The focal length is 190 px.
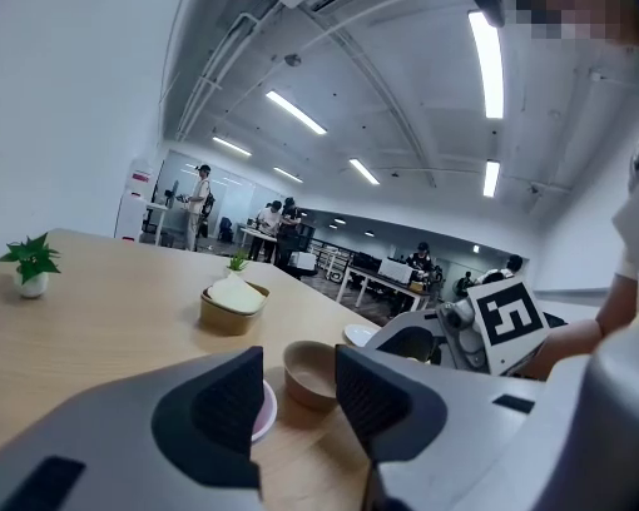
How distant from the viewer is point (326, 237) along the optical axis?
6194 millimetres

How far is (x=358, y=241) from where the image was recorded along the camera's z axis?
5664mm

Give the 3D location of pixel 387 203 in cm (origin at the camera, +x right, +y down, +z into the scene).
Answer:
(191.2, -143.6, 508.5)

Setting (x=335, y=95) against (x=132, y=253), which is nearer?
(x=132, y=253)

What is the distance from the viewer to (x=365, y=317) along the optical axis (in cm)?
308.1

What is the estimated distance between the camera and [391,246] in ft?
17.02

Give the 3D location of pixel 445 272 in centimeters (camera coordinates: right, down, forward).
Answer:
(326.9, 43.5, 450.9)

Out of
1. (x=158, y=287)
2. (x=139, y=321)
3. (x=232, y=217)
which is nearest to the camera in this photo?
(x=139, y=321)

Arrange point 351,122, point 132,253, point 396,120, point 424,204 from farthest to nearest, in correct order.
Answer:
point 424,204 → point 351,122 → point 396,120 → point 132,253

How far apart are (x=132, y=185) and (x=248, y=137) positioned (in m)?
4.28

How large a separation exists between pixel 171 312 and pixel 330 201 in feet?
19.84

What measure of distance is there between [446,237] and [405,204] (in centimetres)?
135.8

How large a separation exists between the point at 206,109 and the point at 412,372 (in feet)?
19.41

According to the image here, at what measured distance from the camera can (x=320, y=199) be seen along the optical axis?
617.7 centimetres

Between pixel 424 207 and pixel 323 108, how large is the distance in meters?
3.35

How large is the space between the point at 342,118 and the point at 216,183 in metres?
3.76

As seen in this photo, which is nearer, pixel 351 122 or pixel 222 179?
pixel 351 122

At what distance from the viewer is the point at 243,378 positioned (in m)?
0.07

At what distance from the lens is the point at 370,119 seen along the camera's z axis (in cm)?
320.1

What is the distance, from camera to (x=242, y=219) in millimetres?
5339

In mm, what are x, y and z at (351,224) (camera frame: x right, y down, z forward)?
(994, -948, 5809)

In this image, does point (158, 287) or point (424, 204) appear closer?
point (158, 287)

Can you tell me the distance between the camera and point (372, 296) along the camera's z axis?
16.070ft
